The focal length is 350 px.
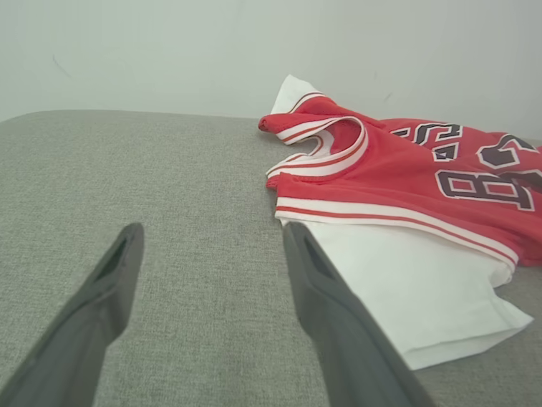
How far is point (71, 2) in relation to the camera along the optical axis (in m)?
0.532

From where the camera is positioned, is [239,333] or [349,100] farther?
[349,100]

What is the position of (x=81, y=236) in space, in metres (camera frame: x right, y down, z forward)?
(-0.134, 0.023, 0.227)

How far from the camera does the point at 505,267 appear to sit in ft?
0.786

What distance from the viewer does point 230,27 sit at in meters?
0.586

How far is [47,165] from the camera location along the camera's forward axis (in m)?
0.302

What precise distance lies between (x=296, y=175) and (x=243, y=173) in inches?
1.95

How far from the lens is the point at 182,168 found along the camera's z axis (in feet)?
1.038

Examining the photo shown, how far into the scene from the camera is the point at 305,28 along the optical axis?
1.975ft

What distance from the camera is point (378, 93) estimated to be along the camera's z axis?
667 millimetres

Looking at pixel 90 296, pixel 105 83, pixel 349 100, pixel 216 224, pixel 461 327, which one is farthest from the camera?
pixel 349 100

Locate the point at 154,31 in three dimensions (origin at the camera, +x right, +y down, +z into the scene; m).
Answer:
(-0.195, -0.292, 0.572)

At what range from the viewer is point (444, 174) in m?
0.308

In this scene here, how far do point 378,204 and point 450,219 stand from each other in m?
0.049

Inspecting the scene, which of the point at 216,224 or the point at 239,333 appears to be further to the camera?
the point at 216,224

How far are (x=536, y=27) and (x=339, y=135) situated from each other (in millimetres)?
512

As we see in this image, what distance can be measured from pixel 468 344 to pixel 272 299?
0.110 meters

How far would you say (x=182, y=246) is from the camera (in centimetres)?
23.1

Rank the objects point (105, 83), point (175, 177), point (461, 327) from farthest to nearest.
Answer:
1. point (105, 83)
2. point (175, 177)
3. point (461, 327)

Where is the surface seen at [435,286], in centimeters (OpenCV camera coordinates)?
(9.8, 5.0, 22.2)

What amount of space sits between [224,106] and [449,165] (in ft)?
1.429

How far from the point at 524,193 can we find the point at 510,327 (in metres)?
0.130

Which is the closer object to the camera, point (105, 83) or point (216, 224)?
point (216, 224)
